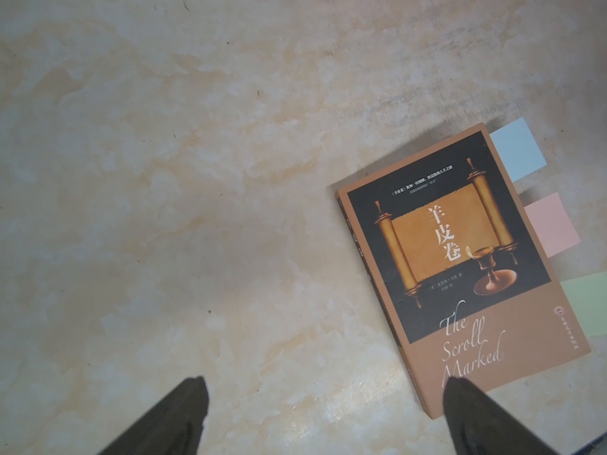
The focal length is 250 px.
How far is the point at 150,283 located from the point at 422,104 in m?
0.30

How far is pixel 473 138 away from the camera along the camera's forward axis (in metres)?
0.21

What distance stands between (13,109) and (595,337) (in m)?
0.57

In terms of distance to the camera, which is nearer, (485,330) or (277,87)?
(485,330)

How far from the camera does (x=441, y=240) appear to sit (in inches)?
8.24

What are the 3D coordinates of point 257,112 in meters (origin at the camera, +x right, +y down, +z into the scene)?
(-0.043, -0.102, 0.247)

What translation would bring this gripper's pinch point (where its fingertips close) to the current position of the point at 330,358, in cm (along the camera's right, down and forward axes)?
(1.9, 5.4, 12.5)

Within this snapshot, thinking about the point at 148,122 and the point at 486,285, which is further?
the point at 148,122

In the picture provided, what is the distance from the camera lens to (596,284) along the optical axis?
9.60 inches

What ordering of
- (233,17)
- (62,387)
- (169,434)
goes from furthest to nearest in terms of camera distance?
(233,17)
(62,387)
(169,434)

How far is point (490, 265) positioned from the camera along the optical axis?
0.21 m

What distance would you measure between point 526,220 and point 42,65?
0.44 m

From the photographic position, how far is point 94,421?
0.654 feet

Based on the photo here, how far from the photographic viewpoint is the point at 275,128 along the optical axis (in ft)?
0.81

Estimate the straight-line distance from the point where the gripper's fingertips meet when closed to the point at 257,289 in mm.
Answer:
137

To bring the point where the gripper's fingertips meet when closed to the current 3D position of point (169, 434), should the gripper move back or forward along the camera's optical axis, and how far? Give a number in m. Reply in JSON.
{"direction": "back", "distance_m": 0.023}

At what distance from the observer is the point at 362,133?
25.1 cm

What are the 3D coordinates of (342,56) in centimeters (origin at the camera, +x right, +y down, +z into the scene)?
(4.0, -16.2, 26.2)

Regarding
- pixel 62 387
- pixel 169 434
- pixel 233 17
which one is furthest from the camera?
pixel 233 17

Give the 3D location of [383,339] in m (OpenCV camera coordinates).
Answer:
(0.072, 0.095, 0.224)

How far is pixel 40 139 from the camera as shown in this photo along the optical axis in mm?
230

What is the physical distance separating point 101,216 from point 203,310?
0.377 feet

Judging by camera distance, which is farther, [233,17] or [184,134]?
[233,17]

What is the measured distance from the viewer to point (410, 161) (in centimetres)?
21.1

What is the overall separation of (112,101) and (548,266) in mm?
406

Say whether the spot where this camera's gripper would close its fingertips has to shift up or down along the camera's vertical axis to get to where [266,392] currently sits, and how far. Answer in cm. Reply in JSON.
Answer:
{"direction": "down", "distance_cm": 7.6}

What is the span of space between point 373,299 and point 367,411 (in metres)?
0.09
